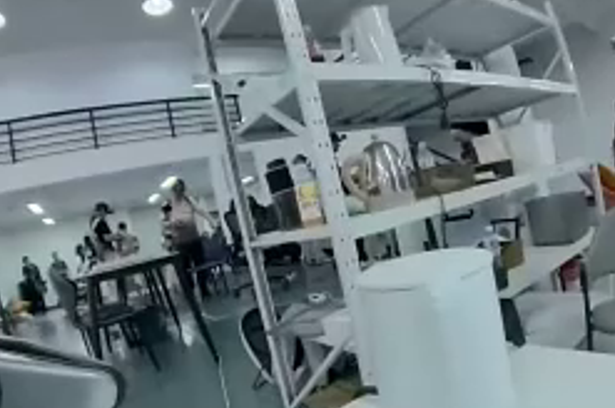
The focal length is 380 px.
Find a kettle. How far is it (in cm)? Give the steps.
Pixel: (382, 172)
Edge pixels: (361, 154), (403, 206)
Span in the image = sqrt((403 - 361)**2 + (206 - 154)**2) = 67 px
Real span ~ 20.3 cm
Distance = focal length * real span / span in the image = 380 * 20.3 / 67 = 115.1 cm
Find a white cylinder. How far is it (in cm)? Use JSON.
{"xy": [431, 309], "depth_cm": 28.9}
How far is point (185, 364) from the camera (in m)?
2.358
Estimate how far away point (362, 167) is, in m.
1.125
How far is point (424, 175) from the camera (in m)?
1.170
